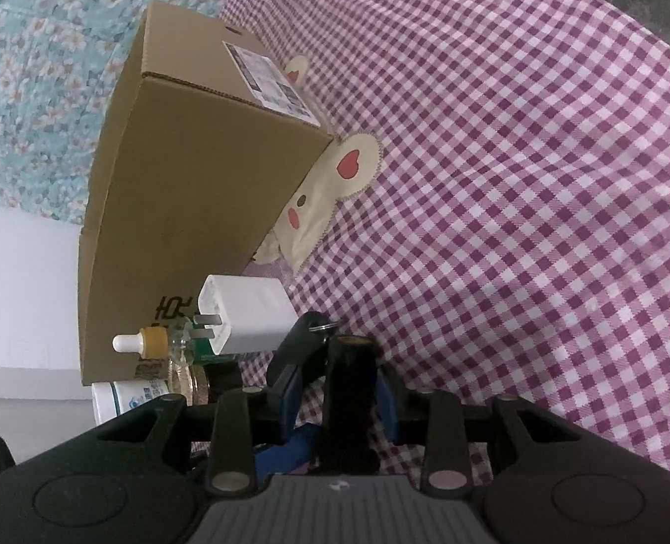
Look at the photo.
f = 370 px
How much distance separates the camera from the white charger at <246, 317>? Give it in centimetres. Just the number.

19.4

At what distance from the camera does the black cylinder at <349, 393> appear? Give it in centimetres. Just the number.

13.8

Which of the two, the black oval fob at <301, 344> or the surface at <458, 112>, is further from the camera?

black oval fob at <301, 344>

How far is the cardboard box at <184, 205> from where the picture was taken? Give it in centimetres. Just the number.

19.4

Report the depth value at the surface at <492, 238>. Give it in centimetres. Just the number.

12.9

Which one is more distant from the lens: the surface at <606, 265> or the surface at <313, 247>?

surface at <313, 247>

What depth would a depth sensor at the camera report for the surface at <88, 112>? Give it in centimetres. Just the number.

78.5

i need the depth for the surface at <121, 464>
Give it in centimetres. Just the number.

5.3

